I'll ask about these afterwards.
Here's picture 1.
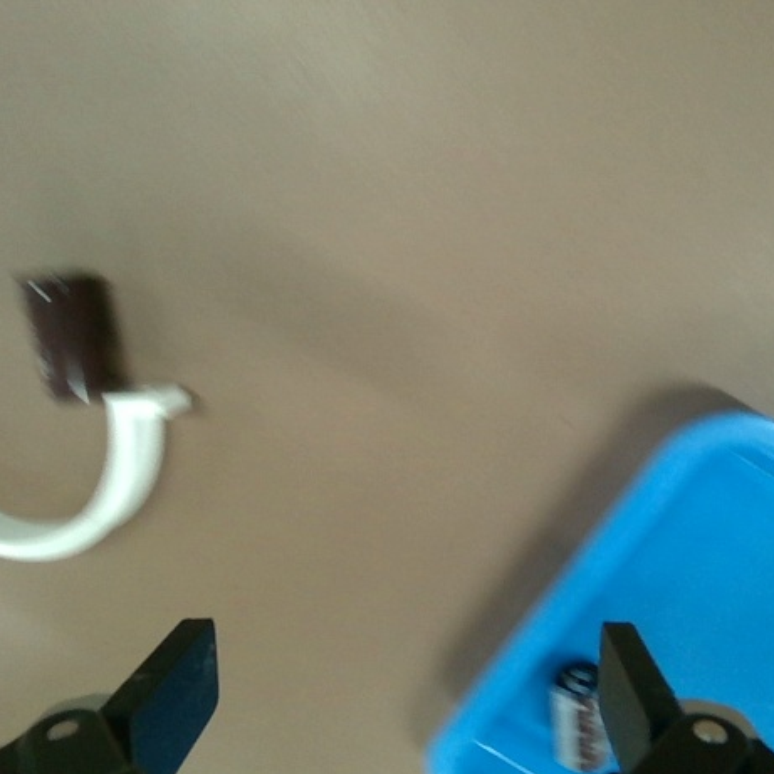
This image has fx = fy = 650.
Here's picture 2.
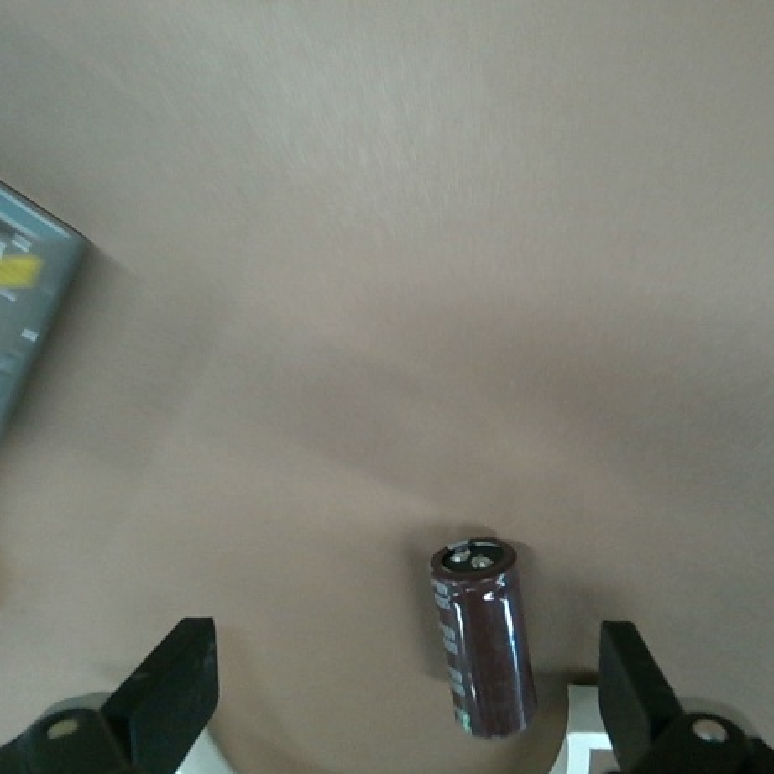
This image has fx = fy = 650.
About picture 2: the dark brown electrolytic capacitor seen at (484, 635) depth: 0.213m.
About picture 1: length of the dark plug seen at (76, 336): 0.062m.
